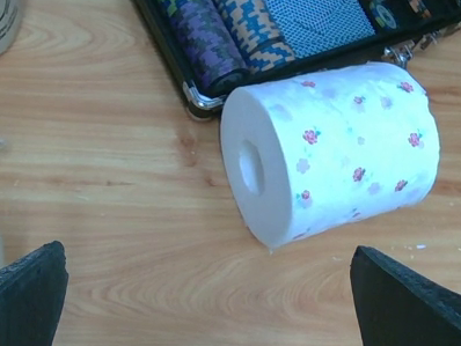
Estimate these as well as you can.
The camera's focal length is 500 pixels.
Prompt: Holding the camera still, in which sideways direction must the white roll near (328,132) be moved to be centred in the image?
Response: left

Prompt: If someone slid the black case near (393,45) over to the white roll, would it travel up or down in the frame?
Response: down

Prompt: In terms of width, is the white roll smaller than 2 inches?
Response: No.

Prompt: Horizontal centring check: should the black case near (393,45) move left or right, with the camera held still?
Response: left

